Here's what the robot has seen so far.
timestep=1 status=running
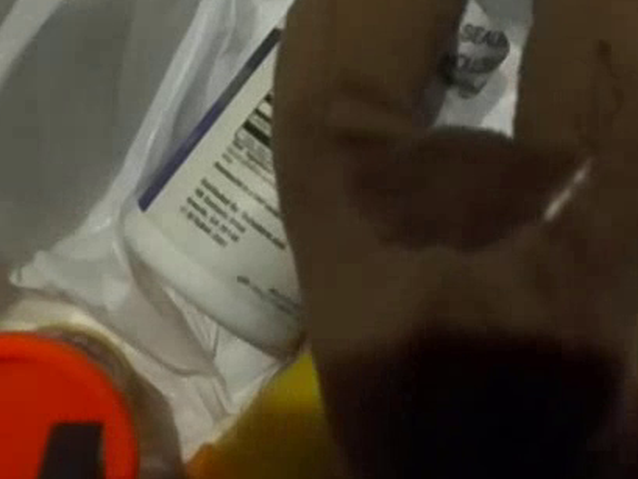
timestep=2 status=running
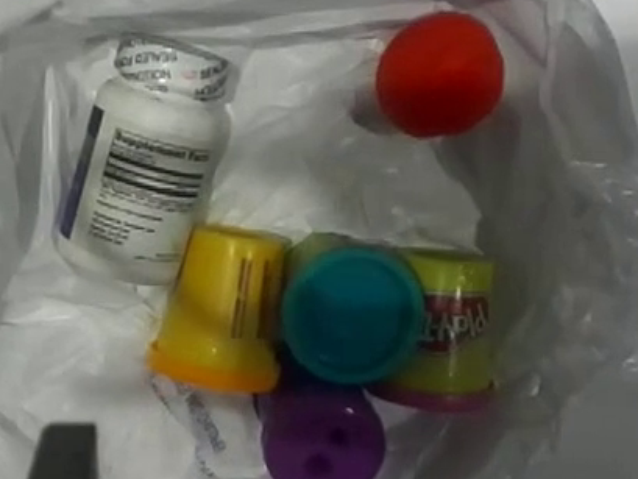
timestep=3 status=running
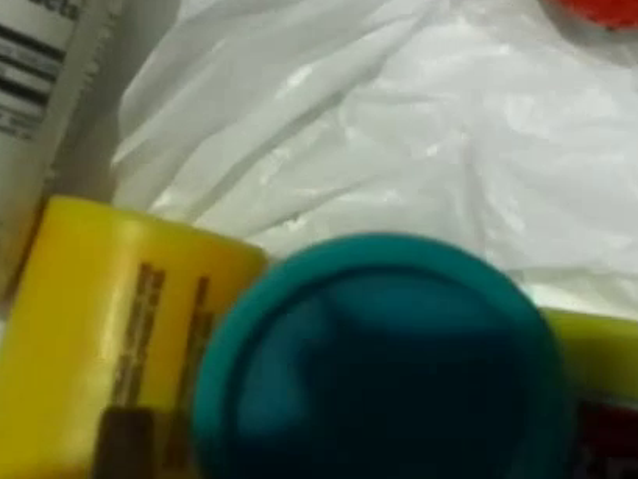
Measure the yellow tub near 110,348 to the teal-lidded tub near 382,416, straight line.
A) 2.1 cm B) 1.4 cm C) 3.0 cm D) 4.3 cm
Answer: D) 4.3 cm
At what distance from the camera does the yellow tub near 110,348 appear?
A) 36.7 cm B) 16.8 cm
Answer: B) 16.8 cm
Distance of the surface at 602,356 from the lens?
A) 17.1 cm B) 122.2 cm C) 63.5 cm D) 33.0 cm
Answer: A) 17.1 cm
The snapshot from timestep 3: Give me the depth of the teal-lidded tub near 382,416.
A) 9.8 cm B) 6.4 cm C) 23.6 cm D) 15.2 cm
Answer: D) 15.2 cm
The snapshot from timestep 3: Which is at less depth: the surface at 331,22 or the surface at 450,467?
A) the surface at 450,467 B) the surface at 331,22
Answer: A) the surface at 450,467
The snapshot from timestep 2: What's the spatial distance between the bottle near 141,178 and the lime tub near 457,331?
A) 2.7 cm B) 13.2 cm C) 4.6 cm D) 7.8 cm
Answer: B) 13.2 cm
